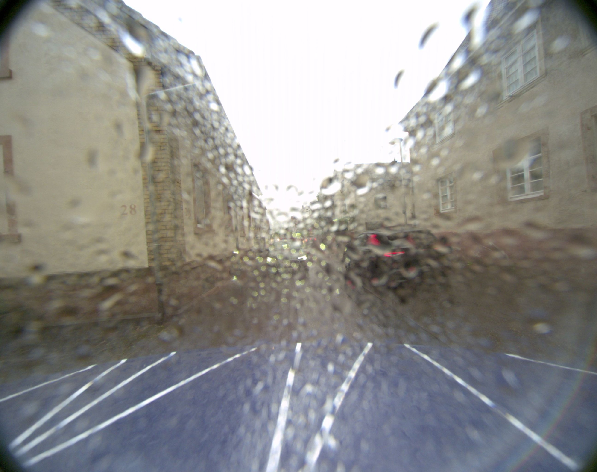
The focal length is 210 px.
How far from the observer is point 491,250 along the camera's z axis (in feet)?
21.9

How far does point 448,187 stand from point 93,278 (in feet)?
37.6

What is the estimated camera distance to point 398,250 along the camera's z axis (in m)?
4.69

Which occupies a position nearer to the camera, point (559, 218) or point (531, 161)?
point (559, 218)

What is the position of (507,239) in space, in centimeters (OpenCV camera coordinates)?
(608, 3, 613)

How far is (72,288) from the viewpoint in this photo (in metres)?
3.95

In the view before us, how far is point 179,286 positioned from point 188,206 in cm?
202

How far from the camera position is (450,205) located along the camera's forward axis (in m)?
8.60

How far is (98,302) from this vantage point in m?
4.03

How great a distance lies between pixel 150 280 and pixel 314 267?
8.02 metres

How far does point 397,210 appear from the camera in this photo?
2173 centimetres

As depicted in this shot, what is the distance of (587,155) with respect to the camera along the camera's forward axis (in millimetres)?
4425

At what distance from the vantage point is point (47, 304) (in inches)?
157

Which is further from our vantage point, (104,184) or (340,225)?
(340,225)

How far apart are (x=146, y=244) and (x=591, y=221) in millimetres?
9165

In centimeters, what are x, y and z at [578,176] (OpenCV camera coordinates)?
(610, -135, 458)

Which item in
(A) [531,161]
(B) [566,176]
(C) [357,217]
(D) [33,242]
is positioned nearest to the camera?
(D) [33,242]

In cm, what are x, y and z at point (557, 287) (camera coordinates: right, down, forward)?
(601, 115, 488)

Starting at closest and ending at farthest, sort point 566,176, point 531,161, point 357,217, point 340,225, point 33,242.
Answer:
point 33,242 → point 566,176 → point 531,161 → point 357,217 → point 340,225

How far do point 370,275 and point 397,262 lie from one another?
1.56m

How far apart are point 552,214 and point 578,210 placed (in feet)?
1.42

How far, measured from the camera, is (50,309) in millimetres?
3985

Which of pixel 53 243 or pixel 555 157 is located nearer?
pixel 53 243
